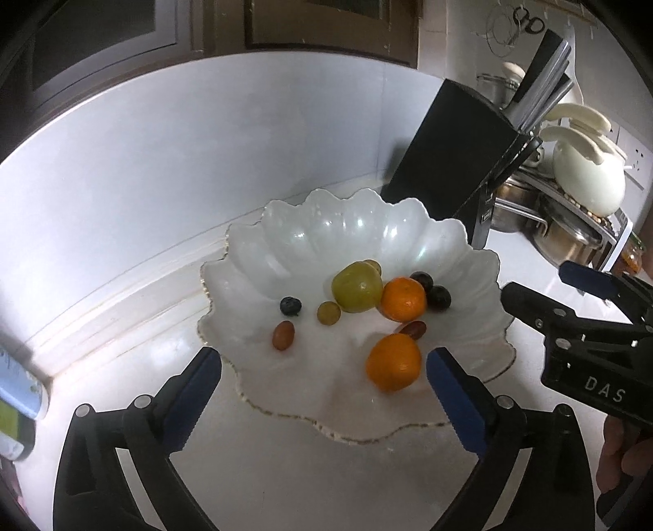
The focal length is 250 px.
Would moving the gripper rightward in the image take it from the green fruit at [357, 288] toward the black knife block at [463, 150]?
Answer: Yes
Which side of the black knife block at [463, 150] needs a block so the green fruit at [357, 288] can't slide sideways into it, left or right, from the camera's view?
Answer: Left
Suppose the wrist-camera picture is spun 180 degrees. Of the black knife block at [463, 150] or the orange at [393, 366], which ends up closer to the image's bottom?
Answer: The black knife block
